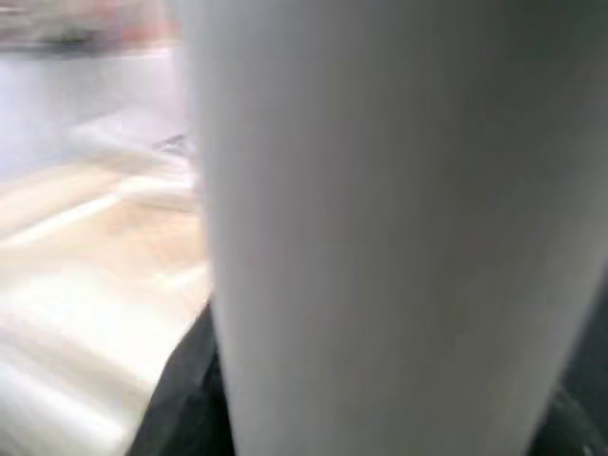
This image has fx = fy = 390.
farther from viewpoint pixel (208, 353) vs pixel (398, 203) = pixel (208, 353)
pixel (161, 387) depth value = 2.4 inches
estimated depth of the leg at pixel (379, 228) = 1.8 inches
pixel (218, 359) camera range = 2.5 inches
